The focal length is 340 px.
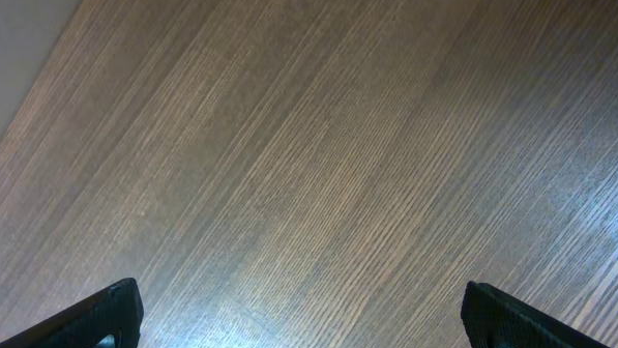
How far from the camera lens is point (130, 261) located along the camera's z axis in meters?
0.303

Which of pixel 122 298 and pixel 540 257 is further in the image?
pixel 540 257

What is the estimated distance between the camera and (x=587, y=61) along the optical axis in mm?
243

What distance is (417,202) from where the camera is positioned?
258mm

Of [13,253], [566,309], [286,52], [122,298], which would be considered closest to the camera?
[122,298]

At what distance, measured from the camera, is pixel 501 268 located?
0.242m

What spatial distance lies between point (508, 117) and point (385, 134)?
0.301 ft

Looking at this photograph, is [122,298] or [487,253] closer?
[122,298]

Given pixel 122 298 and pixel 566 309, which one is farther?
pixel 566 309

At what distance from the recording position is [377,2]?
0.279m

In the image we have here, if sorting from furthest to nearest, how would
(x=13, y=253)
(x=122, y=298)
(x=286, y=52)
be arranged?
(x=13, y=253)
(x=286, y=52)
(x=122, y=298)

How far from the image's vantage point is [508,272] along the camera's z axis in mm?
241

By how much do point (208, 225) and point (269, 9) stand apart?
0.648 feet

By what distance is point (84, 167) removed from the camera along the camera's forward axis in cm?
32.2

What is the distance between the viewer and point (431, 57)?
0.266 m

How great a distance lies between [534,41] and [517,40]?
1.2cm

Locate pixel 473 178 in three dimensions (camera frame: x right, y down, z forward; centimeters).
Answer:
(12.4, 0.4, 25.1)

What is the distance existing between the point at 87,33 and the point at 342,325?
1.202ft

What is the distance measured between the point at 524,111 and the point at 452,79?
57 millimetres

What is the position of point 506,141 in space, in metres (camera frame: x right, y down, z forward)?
(0.148, -0.024, 0.249)

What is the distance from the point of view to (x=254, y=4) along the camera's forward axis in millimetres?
301

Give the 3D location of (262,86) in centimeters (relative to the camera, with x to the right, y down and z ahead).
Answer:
(-4.0, -7.6, 29.2)

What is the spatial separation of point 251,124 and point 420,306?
0.199 metres
